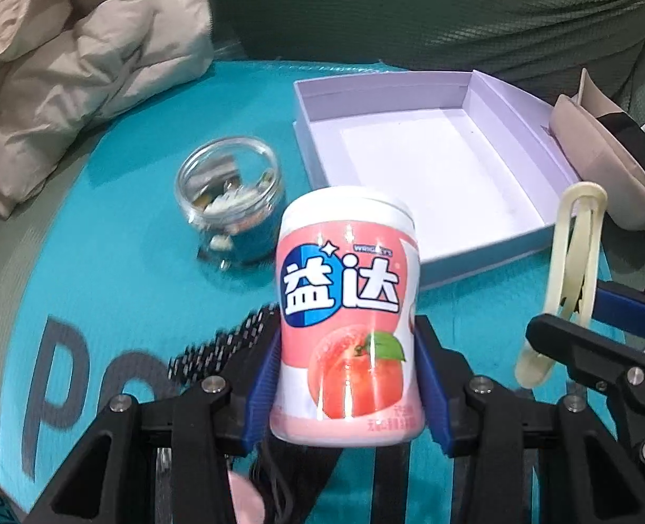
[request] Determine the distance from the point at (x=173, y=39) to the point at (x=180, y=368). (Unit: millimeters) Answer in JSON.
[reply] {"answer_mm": 403}
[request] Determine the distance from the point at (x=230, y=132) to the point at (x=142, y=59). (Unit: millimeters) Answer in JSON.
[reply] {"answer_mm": 200}
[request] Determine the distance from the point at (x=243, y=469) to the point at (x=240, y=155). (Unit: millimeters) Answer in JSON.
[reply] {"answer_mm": 231}
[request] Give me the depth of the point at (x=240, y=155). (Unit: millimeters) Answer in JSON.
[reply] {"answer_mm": 235}
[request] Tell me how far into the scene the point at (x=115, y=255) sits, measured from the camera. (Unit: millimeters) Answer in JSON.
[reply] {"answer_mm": 269}
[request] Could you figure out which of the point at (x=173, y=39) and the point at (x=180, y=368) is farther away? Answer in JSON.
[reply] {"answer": "point at (x=173, y=39)"}
